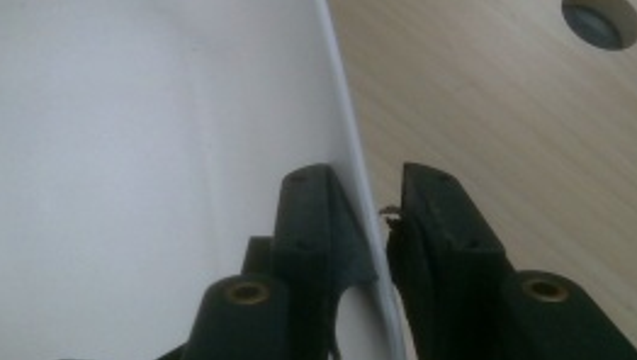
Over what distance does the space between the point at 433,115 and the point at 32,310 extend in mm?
206

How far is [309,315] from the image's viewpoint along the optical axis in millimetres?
75

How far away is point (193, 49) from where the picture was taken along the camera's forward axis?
0.25 m

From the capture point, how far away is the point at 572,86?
0.29 metres

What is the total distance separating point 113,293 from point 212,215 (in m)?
0.05

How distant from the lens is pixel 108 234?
0.23 m

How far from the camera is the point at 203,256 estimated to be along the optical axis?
0.23 meters

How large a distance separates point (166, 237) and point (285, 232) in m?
0.17

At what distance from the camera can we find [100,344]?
219mm

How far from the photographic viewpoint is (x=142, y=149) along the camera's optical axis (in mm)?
246

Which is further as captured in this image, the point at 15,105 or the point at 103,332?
the point at 15,105

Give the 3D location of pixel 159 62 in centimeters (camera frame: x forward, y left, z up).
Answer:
(25.4, 7.7, 5.7)

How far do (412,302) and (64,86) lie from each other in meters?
0.22

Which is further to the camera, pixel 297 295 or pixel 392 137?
pixel 392 137

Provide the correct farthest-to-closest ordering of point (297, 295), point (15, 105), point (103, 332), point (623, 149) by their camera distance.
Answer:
point (623, 149), point (15, 105), point (103, 332), point (297, 295)

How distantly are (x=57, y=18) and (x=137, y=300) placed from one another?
5.61 inches

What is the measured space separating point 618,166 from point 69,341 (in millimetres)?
274

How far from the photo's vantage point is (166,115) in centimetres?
25.0

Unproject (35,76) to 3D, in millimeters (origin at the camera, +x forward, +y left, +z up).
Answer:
(251, 136, 50)

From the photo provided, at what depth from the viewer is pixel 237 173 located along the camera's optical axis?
23.9cm

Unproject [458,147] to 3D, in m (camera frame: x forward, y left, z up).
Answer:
(0.265, -0.070, 0.017)

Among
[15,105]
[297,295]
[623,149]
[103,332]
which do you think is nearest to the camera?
[297,295]

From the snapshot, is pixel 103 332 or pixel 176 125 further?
pixel 176 125
